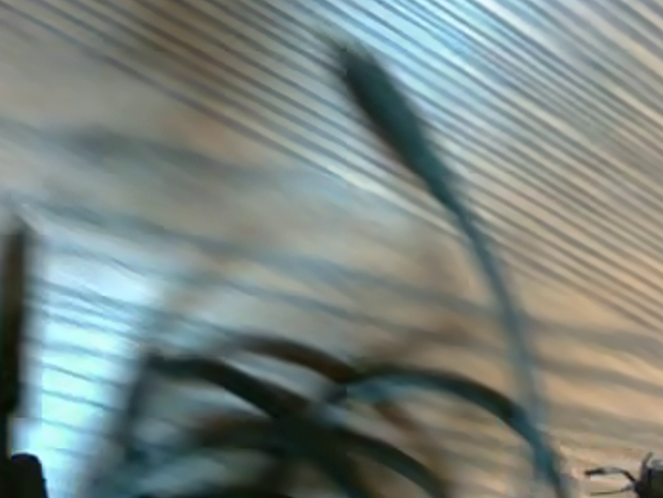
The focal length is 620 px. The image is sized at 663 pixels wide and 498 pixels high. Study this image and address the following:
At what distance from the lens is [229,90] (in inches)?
5.26

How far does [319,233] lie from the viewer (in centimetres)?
14.5

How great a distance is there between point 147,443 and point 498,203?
0.346 ft

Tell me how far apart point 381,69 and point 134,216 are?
63 millimetres

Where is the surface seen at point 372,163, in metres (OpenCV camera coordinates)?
(0.009, -0.019, 0.142)

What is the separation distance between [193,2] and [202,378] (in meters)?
0.09

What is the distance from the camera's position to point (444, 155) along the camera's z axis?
14.3 cm

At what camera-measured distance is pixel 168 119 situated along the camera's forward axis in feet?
0.44

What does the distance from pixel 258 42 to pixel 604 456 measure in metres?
0.15

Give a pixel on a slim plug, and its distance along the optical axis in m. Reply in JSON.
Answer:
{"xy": [376, 84], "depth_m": 0.137}

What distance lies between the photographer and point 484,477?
0.563 feet

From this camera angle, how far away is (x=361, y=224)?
14.6 cm

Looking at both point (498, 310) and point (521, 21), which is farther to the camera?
point (498, 310)

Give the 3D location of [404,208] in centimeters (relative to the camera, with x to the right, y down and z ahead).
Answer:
(1.7, -0.9, 14.6)

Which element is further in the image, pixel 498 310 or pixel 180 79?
pixel 498 310

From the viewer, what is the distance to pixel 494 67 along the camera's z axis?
13.9 cm

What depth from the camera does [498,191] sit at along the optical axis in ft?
0.48

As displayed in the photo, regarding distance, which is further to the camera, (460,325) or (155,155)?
(460,325)
